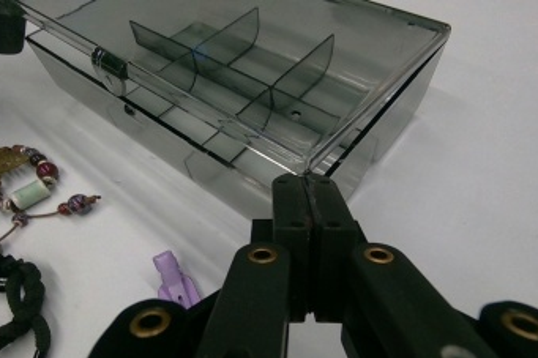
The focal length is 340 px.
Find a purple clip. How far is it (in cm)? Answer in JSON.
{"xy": [179, 292], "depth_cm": 13.5}
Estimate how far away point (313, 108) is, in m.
0.19
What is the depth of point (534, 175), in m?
0.17
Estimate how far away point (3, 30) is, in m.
0.17
